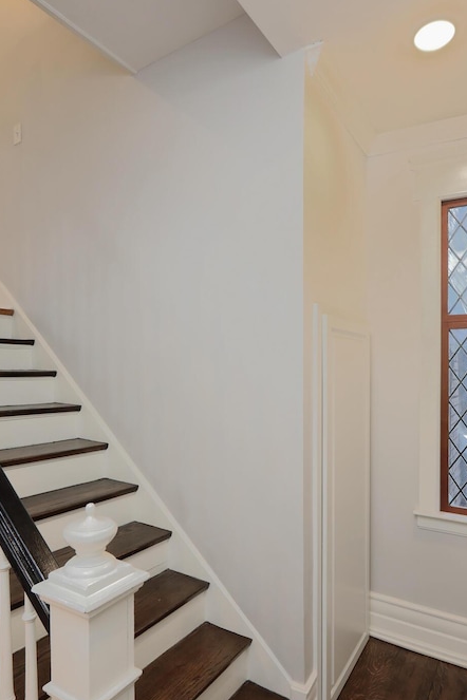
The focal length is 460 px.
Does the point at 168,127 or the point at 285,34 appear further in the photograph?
the point at 168,127

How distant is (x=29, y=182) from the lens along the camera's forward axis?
111 inches

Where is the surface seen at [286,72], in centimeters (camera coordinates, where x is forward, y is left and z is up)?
(177, -20, 104)

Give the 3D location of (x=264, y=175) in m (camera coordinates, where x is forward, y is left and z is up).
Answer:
(1.79, -0.12, 0.66)

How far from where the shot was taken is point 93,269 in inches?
96.2

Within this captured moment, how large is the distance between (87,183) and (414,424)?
2.11 m

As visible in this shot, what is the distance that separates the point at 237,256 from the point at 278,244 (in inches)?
7.6

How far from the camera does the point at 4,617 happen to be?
3.60ft

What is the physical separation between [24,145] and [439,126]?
2.34 meters

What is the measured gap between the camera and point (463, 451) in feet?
7.41

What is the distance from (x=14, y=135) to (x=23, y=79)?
32 cm

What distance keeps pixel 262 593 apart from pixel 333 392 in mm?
849

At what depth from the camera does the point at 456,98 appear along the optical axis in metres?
2.09

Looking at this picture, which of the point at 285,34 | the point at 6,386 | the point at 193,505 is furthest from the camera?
the point at 6,386

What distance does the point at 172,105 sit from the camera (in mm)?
2091

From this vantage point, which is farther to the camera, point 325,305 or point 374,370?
point 374,370

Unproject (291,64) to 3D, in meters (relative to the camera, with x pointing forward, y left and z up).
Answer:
(1.76, -0.22, 1.07)

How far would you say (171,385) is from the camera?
208 centimetres

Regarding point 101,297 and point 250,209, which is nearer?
point 250,209

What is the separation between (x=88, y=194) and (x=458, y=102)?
6.08ft

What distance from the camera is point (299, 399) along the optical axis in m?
1.68

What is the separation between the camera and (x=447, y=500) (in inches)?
89.2

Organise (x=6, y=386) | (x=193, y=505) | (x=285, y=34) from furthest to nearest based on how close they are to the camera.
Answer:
1. (x=6, y=386)
2. (x=193, y=505)
3. (x=285, y=34)
